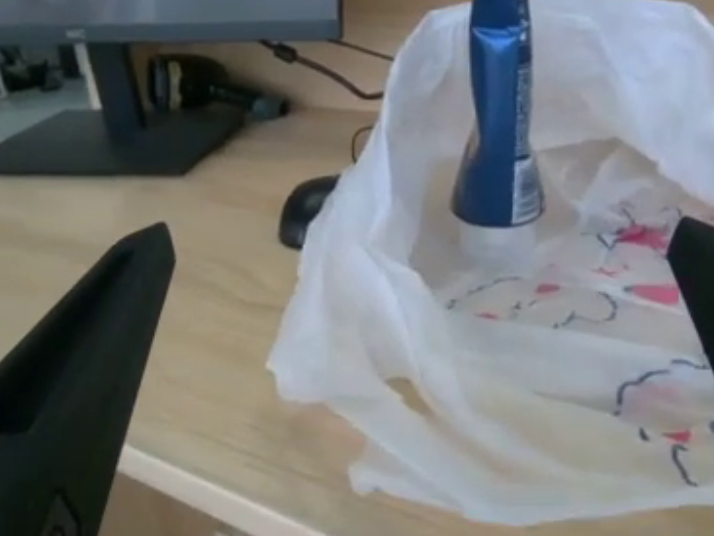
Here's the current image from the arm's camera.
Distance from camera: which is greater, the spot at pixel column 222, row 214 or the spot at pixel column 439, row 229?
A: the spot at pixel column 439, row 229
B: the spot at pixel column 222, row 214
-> B
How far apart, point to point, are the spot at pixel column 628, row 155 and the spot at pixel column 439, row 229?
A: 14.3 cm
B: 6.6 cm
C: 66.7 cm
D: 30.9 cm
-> A
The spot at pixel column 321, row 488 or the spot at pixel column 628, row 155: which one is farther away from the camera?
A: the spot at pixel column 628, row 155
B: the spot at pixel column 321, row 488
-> A
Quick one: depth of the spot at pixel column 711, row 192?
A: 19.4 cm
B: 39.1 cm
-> B
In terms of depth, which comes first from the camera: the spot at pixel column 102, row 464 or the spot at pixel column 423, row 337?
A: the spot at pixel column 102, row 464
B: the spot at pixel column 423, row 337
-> A
